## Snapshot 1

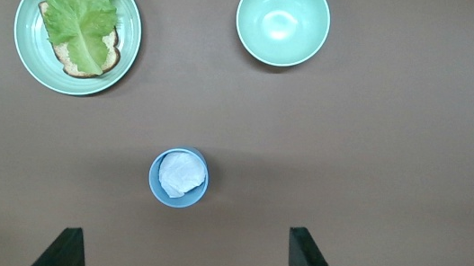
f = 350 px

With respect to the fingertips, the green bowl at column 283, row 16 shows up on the right side of the frame.
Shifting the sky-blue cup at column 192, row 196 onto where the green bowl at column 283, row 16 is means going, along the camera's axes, 139 mm right, 266 mm up and 42 mm forward.
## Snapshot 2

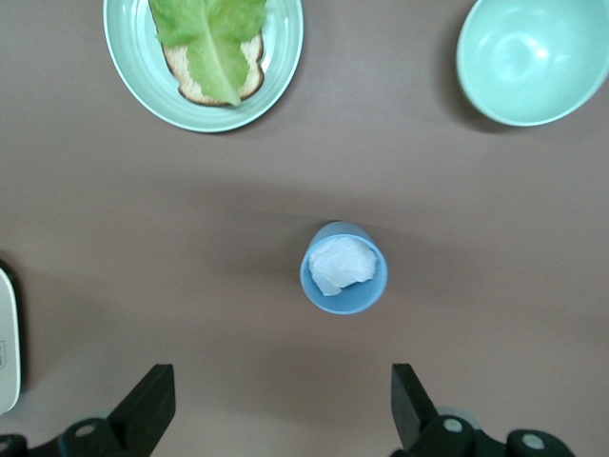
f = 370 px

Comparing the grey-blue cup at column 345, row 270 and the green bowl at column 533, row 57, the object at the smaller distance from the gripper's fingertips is the grey-blue cup.
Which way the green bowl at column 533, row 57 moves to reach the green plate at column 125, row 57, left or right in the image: left.
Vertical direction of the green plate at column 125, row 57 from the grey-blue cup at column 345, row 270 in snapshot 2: up
